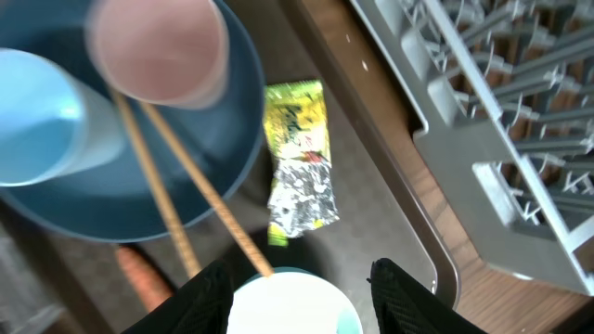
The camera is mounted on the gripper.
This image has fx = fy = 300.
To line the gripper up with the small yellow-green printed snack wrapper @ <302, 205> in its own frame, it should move 0.3 cm to the right and 6.6 cm down.
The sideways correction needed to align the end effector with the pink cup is 8.3 cm to the left.
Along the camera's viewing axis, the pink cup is 17.8 cm out.
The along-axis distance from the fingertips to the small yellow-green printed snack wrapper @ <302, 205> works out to 13.9 cm.
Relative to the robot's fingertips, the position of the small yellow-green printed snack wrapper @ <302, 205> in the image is higher.
